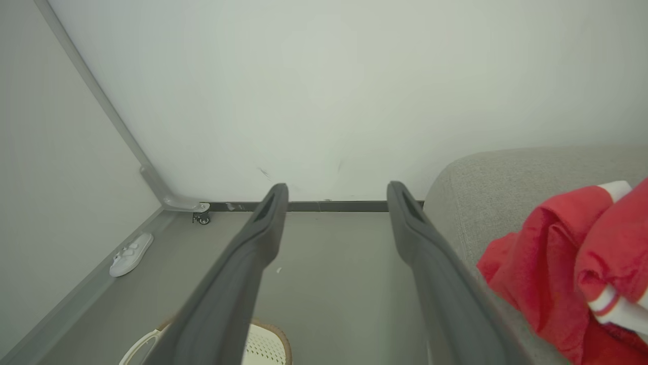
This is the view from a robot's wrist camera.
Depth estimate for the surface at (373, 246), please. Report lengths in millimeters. roughly 685 mm
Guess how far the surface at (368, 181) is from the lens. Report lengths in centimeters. roughly 72.0 cm
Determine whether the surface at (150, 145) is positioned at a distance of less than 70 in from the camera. yes
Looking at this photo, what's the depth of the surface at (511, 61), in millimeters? roughly 463 mm
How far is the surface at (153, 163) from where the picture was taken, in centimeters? roughly 87.6 cm
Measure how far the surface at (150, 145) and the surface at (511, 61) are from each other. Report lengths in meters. roughly 1.010 m
